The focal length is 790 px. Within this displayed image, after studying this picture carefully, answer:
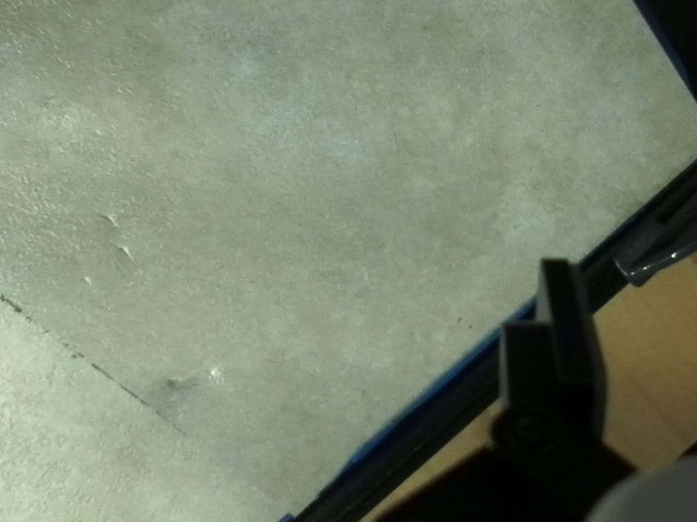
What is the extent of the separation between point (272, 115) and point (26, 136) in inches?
3.95

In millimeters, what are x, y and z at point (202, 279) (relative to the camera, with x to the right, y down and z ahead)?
(-67, 9, 383)

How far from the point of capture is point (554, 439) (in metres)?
0.10

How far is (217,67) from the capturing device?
0.35 meters

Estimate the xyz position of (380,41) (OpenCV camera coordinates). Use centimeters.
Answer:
(1.5, -9.8, 35.7)

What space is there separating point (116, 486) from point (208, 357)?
0.08 meters

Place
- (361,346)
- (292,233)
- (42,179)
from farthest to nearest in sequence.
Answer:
(361,346) > (292,233) > (42,179)

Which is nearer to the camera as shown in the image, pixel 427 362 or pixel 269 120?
pixel 269 120

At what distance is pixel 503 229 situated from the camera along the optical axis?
398 millimetres

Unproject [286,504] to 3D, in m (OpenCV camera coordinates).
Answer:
(-0.032, 0.131, 0.433)

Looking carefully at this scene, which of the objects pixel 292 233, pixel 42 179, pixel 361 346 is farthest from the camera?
pixel 361 346

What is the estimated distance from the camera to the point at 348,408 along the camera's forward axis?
0.42m

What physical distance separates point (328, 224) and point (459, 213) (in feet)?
0.21

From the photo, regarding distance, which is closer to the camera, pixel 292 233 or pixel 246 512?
pixel 292 233

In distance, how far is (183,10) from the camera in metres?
0.34

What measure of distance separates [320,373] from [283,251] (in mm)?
69

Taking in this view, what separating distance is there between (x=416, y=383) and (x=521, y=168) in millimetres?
127

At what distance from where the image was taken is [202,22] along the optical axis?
1.129ft

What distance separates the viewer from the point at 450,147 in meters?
0.38

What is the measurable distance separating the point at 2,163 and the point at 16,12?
6.2 centimetres

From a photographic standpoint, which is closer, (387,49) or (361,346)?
(387,49)

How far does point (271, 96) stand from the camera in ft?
1.18

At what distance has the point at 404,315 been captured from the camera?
0.41 meters
